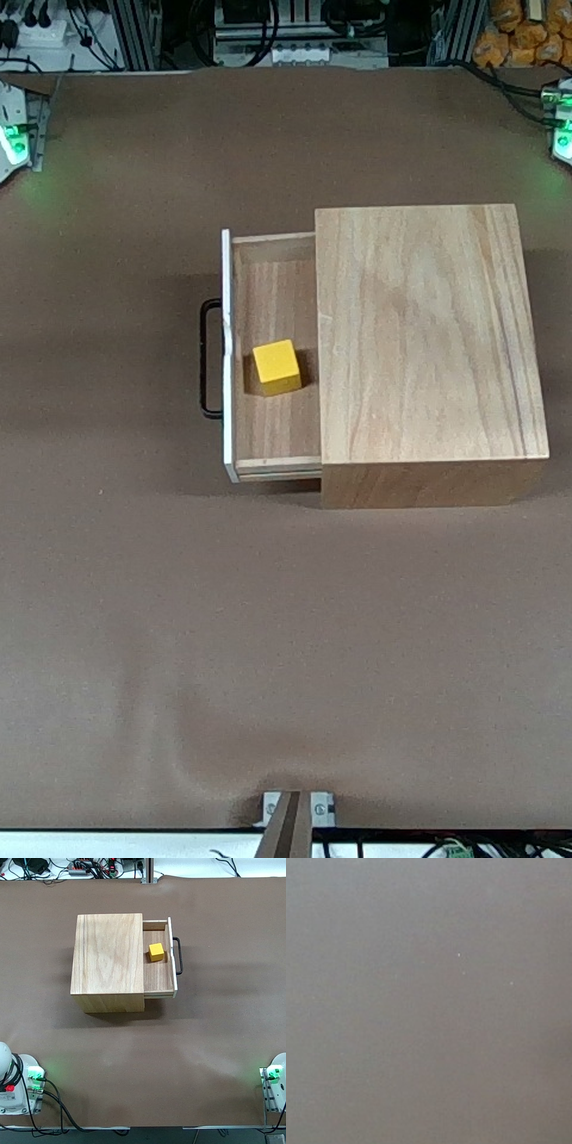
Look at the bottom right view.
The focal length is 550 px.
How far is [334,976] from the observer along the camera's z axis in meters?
0.640

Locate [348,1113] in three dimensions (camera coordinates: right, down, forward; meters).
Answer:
(-0.093, 0.134, 0.675)

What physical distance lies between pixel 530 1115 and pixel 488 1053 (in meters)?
0.089

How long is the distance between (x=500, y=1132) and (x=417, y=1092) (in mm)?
108

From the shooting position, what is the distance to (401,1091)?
65.5cm

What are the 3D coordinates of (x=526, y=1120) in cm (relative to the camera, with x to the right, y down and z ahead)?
(11.4, 14.1, 63.1)

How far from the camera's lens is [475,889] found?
1.921 ft

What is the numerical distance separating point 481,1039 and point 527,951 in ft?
0.375

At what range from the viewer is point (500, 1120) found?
63.8 cm

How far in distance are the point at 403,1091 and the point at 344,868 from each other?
10.25 inches

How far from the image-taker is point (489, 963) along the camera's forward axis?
23.63 inches

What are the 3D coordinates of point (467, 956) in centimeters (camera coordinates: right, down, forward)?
(4.3, -4.9, 60.3)

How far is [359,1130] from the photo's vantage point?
67.7cm

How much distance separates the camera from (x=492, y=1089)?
0.631m

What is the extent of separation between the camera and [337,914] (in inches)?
24.56

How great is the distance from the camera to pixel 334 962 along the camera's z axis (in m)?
0.637

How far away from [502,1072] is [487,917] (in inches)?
7.04

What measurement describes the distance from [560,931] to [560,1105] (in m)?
0.202
